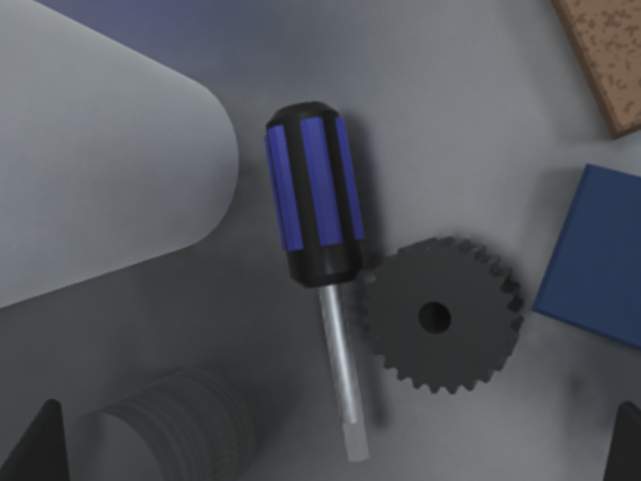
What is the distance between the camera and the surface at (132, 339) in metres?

0.187 m

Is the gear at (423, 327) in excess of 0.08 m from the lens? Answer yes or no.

Yes

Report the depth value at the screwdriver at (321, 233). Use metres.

0.134 m

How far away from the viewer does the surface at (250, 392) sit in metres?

0.169 m

